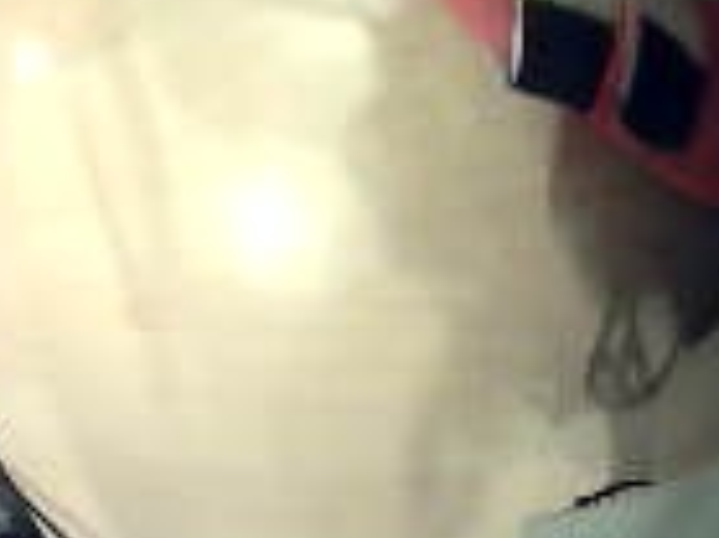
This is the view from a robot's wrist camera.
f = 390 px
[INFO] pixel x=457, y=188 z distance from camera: 9.6 centimeters
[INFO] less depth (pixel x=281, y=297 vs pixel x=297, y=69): pixel x=297, y=69
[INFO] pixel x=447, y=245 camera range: 10.1 centimeters
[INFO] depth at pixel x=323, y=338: 11.3 centimeters
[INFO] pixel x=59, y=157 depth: 9.6 centimeters
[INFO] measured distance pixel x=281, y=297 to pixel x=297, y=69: 5.9 centimeters
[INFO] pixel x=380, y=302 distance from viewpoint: 10.7 centimeters
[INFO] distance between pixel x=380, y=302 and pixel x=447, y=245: 2.2 centimeters
